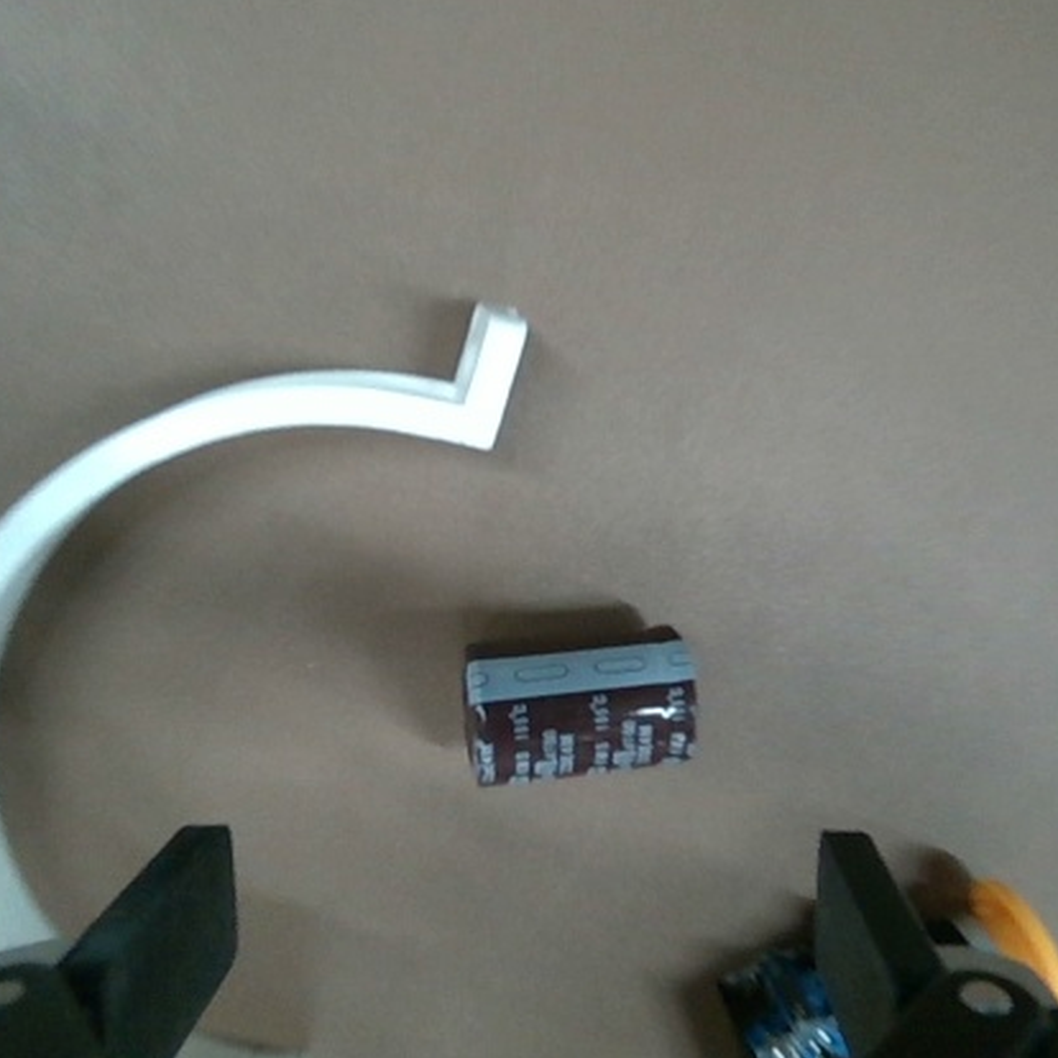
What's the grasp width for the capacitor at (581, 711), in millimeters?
Around 26 millimeters
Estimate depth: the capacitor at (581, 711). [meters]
Around 0.200 meters
